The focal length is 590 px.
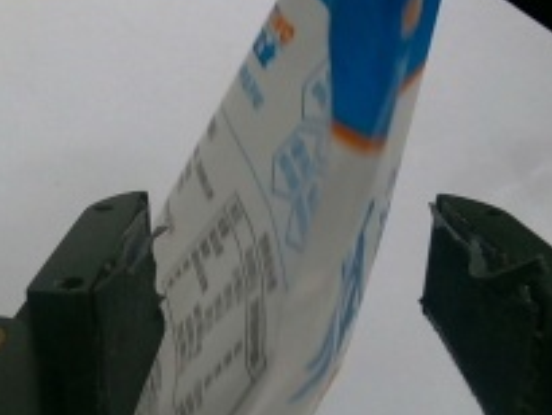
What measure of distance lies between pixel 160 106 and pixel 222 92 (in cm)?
4.3

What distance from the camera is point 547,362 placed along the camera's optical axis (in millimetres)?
77

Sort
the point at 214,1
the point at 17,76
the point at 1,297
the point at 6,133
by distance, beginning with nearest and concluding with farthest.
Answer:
the point at 1,297 → the point at 6,133 → the point at 17,76 → the point at 214,1

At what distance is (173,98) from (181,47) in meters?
0.054

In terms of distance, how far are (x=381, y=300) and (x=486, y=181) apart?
0.456 ft

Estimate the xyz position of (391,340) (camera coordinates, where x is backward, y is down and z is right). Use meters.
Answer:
(-0.246, 0.057, 0.049)

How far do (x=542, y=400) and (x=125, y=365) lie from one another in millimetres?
59

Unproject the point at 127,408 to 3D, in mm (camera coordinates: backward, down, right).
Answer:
(-86, 31, -23)

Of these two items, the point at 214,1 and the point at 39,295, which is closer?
the point at 39,295

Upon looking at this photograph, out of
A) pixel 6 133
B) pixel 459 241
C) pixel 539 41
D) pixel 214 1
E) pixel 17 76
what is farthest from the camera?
pixel 539 41

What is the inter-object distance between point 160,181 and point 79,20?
0.135 m

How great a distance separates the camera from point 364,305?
25.5 cm

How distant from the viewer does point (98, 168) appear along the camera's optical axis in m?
0.262

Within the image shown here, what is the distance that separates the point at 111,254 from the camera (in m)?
0.083

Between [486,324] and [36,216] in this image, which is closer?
[486,324]

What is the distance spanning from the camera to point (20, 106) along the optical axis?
27.4cm

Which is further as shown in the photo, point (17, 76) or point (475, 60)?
point (475, 60)

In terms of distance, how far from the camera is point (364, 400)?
221 millimetres

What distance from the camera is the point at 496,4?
59.8 centimetres

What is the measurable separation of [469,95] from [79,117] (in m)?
0.283

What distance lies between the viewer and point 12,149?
0.253 metres

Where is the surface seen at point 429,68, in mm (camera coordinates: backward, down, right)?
(-445, -102, 113)

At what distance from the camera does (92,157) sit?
0.265 m
